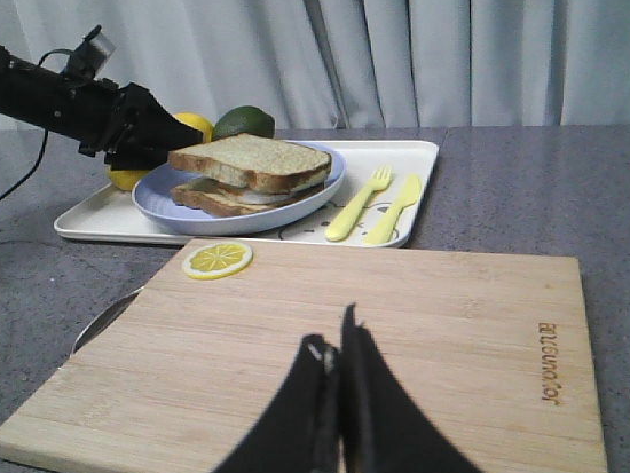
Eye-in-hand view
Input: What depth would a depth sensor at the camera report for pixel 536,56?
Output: 69.9 centimeters.
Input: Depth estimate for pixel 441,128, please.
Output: 76.6 centimeters.
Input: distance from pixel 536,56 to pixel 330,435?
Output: 72.0 centimeters.
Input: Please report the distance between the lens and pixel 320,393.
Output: 8.9 centimeters.
